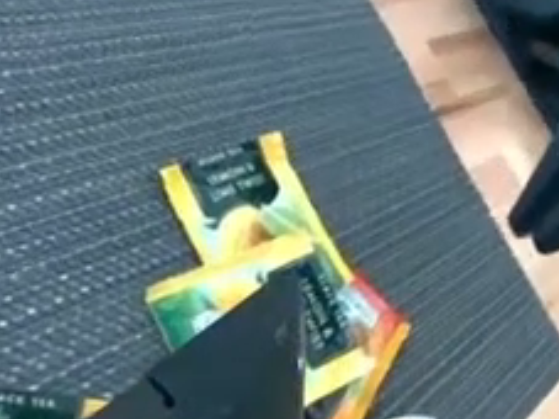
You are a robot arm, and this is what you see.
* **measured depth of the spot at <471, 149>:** 0.487 meters
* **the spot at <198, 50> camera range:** 0.371 meters
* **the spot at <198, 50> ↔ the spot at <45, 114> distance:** 0.089 meters
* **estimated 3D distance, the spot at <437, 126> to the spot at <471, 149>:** 0.032 meters
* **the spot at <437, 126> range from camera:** 0.471 meters
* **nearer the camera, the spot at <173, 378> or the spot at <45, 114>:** The spot at <173, 378>
